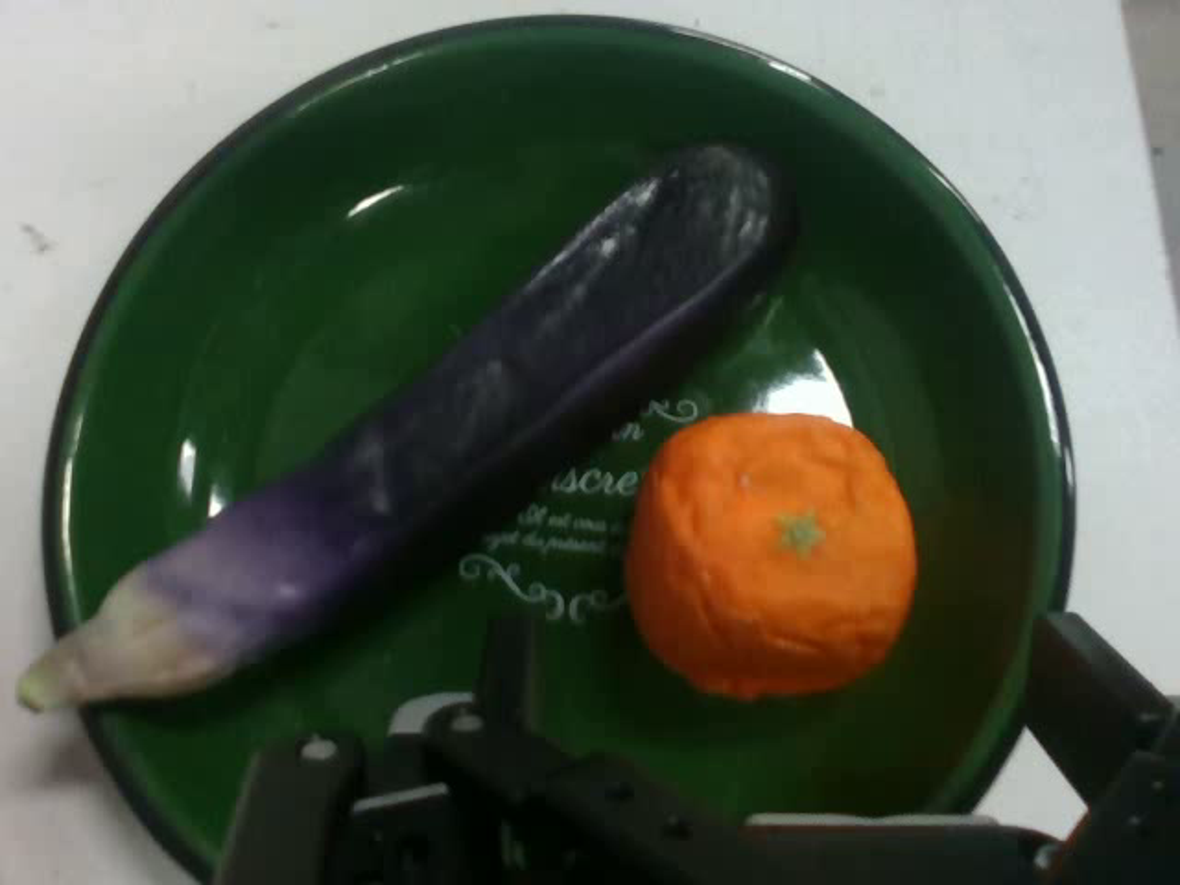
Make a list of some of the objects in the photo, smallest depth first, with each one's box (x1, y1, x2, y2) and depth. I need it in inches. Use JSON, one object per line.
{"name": "purple eggplant", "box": [18, 146, 796, 710], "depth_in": 9.9}
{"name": "green bowl", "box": [44, 17, 1073, 874], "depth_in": 11.1}

